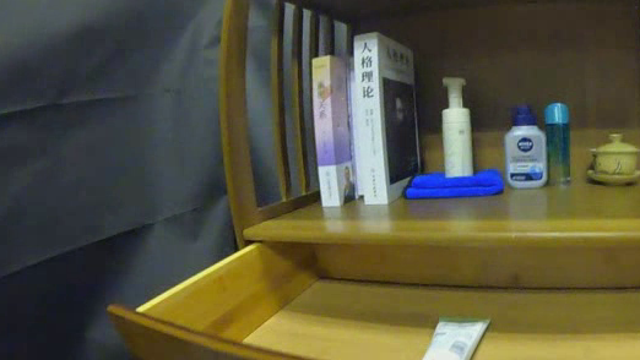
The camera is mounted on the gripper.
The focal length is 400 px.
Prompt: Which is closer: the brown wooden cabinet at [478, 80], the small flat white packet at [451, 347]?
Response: small flat white packet

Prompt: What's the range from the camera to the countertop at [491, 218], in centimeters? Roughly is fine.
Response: 37

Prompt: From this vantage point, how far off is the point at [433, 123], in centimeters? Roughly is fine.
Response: 68

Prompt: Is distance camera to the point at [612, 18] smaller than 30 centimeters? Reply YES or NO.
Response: NO

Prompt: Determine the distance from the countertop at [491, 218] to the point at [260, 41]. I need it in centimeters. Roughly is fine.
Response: 97

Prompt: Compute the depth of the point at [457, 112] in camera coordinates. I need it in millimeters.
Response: 562

